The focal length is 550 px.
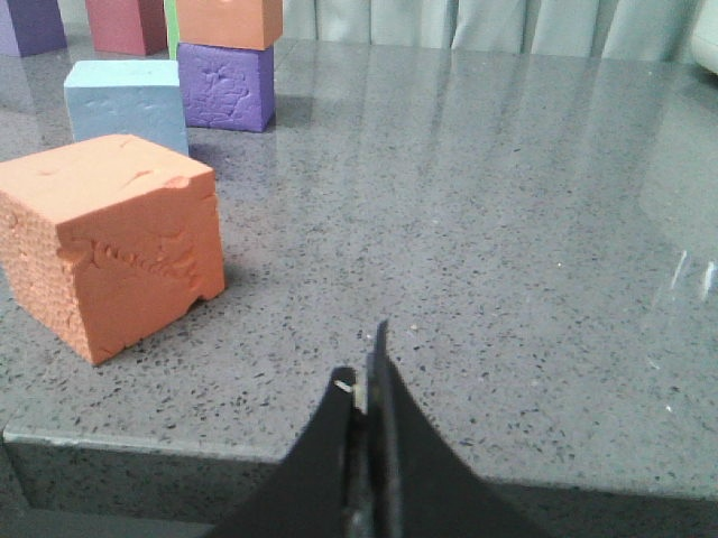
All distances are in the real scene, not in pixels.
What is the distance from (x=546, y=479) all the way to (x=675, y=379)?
7.9cm

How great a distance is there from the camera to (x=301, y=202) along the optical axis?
32.8 centimetres

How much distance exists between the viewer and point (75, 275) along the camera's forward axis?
18.5 centimetres

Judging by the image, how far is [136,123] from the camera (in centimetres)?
31.2

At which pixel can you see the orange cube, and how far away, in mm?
(113,240), 192 mm

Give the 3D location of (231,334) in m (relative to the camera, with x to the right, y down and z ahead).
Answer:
(-0.050, 0.032, 0.224)

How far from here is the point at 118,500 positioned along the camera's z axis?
0.610 feet

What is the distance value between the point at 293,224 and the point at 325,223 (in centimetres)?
1.8

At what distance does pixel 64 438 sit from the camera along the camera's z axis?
0.18 m

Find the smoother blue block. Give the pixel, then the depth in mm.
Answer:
[127,103], 305 mm

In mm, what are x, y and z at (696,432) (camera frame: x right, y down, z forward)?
(118, 61, 193)

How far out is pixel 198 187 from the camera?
21.4 cm

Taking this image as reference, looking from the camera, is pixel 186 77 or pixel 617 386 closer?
pixel 617 386

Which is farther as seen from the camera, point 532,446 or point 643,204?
point 643,204

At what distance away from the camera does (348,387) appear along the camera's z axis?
0.10 m

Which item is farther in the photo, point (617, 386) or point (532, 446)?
point (617, 386)

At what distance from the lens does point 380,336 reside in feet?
0.52

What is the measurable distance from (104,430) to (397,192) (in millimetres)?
219

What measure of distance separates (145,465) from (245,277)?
9.9cm
